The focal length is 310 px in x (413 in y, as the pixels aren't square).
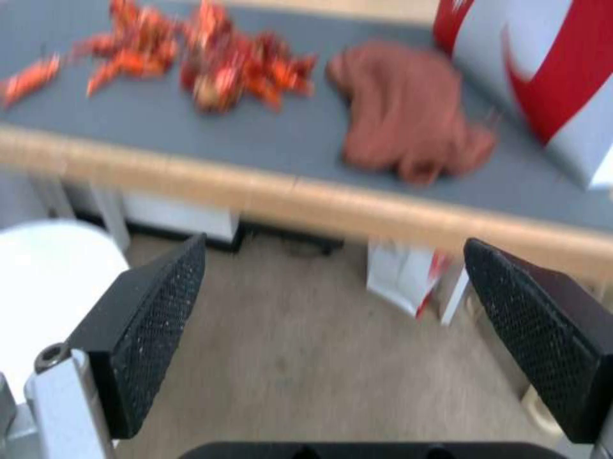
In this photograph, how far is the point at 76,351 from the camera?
70mm

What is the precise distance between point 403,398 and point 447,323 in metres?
0.28

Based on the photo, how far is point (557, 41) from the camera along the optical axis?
0.33 m

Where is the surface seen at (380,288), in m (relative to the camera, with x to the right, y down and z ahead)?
(0.280, 0.162, 1.142)

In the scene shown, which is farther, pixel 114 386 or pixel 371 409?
pixel 371 409

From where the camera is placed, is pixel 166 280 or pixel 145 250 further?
pixel 145 250

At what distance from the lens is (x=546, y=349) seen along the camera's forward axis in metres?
0.08

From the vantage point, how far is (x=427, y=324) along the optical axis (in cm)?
108.0

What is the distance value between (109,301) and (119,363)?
0.061ft

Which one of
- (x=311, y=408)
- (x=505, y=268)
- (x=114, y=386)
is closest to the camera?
(x=114, y=386)

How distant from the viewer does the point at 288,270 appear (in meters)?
1.20

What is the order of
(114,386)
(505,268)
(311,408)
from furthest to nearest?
(311,408), (505,268), (114,386)

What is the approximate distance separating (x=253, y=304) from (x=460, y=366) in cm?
71.0

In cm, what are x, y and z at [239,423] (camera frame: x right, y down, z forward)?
(-18.6, 42.4, 90.3)

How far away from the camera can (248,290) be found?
1154 millimetres

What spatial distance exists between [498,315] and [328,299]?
3.418 ft

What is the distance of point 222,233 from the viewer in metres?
1.23

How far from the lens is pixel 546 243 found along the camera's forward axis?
0.930ft

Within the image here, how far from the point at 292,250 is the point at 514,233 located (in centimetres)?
100.2

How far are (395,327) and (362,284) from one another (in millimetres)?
169

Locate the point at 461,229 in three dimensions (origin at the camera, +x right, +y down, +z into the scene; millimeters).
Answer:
(147, 0, 289)

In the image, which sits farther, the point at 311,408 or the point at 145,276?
the point at 311,408

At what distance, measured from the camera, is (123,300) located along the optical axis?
84 mm
